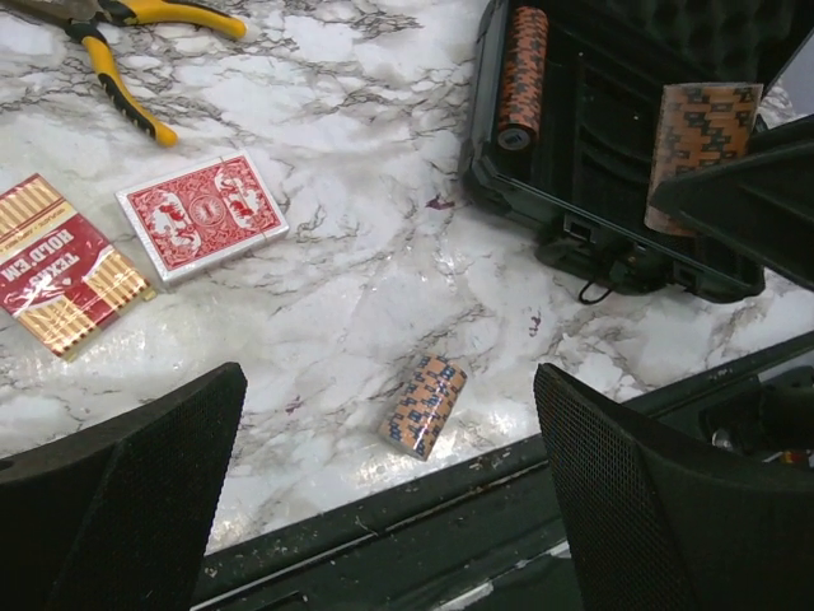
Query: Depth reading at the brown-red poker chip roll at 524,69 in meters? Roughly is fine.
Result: 0.42 metres
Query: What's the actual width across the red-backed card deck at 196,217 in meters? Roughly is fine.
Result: 0.09 metres
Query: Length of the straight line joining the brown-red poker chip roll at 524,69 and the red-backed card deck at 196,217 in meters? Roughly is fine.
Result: 0.29 metres
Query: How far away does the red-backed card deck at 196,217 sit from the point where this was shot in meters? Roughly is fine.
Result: 0.33 metres
